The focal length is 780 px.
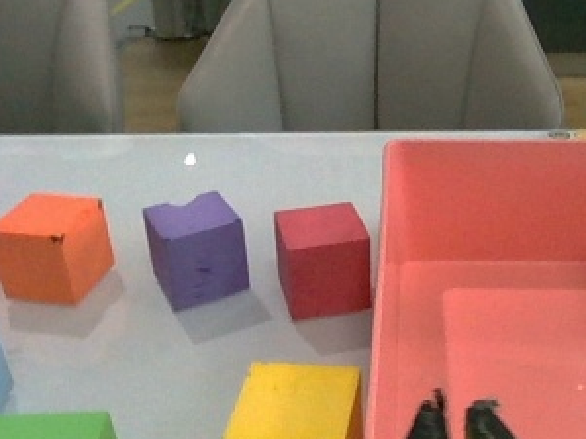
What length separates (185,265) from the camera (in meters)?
0.572

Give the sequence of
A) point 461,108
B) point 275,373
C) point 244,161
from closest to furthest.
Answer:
1. point 275,373
2. point 244,161
3. point 461,108

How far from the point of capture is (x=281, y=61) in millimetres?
1060

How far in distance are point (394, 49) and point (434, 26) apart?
0.201 feet

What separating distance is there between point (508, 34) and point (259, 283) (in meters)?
0.547

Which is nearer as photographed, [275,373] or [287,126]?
[275,373]

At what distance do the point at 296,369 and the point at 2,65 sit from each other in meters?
0.882

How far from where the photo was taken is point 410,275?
607 mm

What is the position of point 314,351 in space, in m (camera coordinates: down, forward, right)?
(0.091, 0.536, 0.015)

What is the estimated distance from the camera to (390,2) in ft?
3.422

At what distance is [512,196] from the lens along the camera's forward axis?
1.934 feet

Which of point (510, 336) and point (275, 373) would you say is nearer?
point (275, 373)

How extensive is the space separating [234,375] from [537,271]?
0.252m

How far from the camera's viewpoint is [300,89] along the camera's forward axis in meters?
1.072

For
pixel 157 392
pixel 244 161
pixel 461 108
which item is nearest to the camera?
pixel 157 392

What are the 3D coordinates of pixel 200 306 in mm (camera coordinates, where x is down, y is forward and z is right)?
(66, 593, -68)

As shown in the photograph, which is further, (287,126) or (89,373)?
(287,126)

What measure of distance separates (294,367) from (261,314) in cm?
16.4

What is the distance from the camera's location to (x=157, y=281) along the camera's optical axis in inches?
24.25

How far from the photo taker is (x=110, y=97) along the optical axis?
3.401ft

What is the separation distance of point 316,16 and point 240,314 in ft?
1.912

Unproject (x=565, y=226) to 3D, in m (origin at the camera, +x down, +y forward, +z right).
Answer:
(0.005, 0.594, 0.213)

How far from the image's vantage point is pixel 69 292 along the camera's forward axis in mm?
595
